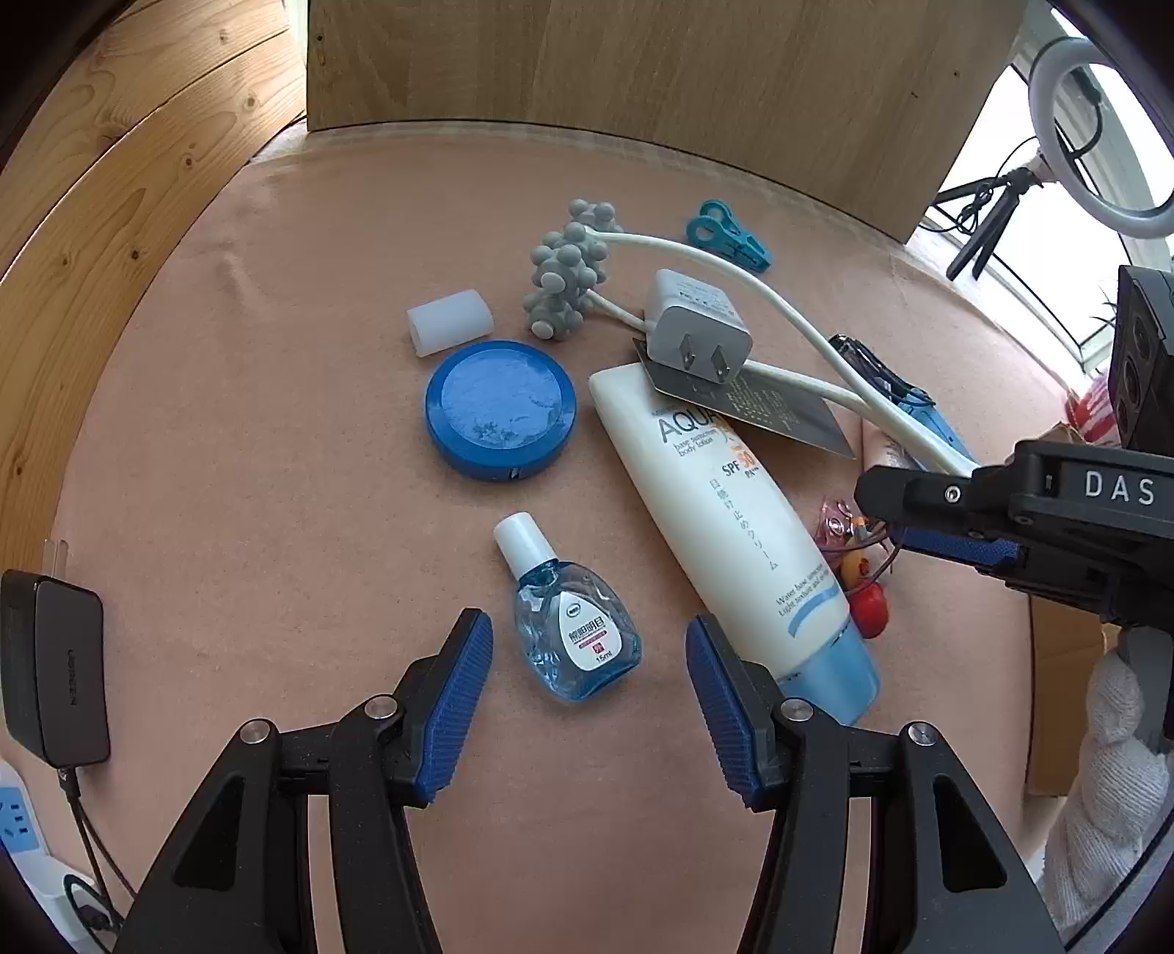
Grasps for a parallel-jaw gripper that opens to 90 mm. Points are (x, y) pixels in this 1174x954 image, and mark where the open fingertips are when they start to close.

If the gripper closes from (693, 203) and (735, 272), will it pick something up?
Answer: Yes

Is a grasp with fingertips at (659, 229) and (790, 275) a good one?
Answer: Yes

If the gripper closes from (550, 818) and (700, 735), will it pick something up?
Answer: No

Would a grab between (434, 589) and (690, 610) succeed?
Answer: No

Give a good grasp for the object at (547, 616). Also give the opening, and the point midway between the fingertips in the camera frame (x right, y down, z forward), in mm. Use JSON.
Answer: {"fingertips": [[475, 638], [635, 569]], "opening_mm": 53, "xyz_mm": [-9, 30, 131]}

